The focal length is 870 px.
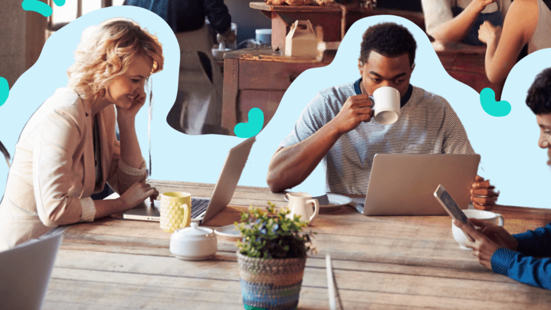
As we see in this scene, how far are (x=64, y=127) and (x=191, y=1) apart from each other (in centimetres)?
221

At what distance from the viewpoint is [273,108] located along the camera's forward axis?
12.8ft

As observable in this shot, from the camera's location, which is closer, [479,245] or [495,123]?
[479,245]

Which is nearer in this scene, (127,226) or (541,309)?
(541,309)

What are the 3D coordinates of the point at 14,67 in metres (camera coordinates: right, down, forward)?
(-1.16, -0.39, 3.81)

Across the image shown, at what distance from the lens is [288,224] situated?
58.8 inches

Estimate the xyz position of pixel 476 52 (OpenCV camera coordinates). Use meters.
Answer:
(0.81, -0.41, 3.55)

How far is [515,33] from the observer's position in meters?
3.33

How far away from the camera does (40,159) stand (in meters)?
2.09

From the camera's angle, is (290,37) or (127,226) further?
(290,37)

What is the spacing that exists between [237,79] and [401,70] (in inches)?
56.2

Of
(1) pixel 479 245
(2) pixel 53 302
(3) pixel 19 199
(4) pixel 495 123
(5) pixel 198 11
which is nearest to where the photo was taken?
(2) pixel 53 302

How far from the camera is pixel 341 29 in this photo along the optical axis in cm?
426

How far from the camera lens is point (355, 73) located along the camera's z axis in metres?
3.81

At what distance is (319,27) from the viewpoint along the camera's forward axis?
4062 mm

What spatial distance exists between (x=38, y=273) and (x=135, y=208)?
863 millimetres

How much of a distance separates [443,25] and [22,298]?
8.76 feet

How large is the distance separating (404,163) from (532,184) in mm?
1382

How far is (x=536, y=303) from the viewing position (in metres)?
1.65

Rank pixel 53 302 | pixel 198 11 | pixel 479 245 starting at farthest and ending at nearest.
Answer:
pixel 198 11, pixel 479 245, pixel 53 302

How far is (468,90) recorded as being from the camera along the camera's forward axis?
11.6 ft

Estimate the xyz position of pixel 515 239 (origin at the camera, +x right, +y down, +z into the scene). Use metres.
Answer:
(0.54, 0.19, 2.00)

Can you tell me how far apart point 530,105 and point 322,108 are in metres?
0.93
